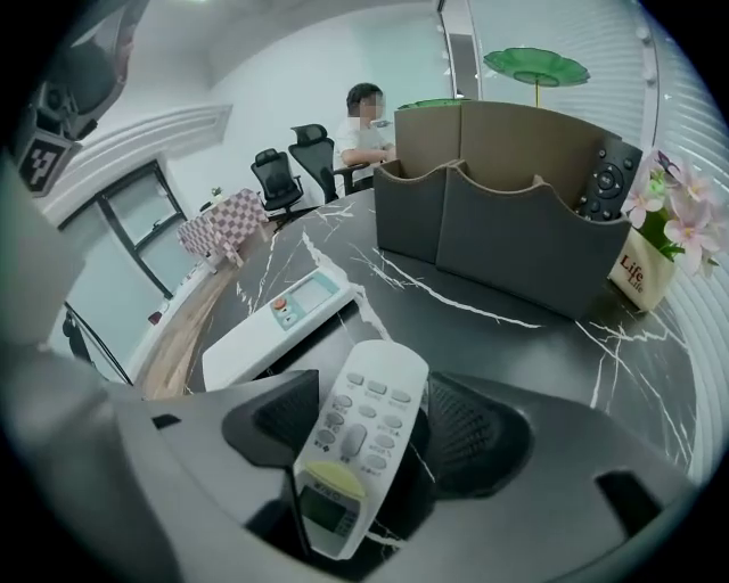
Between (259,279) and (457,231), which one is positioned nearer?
(457,231)

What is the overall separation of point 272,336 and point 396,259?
6.16 inches

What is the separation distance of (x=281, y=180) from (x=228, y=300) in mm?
2596

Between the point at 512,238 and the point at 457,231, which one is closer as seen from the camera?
the point at 512,238

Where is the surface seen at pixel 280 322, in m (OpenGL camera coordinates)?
(-0.077, -0.029, -0.140)

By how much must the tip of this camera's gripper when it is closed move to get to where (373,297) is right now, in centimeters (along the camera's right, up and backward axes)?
(1.1, 4.5, -6.3)

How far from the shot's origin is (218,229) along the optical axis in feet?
4.295

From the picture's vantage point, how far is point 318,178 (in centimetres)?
116.8

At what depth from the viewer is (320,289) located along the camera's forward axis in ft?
0.529

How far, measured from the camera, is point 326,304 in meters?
0.147

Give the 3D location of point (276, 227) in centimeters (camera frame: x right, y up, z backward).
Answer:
(-149.9, 100.4, -250.2)

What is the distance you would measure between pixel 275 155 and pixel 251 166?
0.370m

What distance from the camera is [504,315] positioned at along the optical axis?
0.422 feet

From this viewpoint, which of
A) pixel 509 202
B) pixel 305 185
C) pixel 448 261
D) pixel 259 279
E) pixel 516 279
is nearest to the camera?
pixel 509 202

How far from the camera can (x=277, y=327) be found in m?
0.137

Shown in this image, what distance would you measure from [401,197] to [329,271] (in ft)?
0.354

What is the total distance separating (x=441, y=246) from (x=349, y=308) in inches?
4.31

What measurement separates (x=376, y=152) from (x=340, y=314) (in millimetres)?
1127

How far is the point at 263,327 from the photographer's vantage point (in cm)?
13.9

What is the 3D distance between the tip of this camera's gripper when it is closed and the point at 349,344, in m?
0.034

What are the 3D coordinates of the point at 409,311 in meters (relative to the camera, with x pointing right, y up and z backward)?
(0.036, -0.020, -0.151)

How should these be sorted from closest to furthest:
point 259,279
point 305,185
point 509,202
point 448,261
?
1. point 509,202
2. point 448,261
3. point 259,279
4. point 305,185

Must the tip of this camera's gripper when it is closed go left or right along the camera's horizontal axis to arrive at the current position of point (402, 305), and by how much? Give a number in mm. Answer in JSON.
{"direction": "right", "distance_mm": 38}

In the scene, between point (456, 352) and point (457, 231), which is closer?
point (456, 352)

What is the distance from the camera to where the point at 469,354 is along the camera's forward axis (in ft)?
0.374

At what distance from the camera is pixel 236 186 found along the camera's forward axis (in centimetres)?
231.2
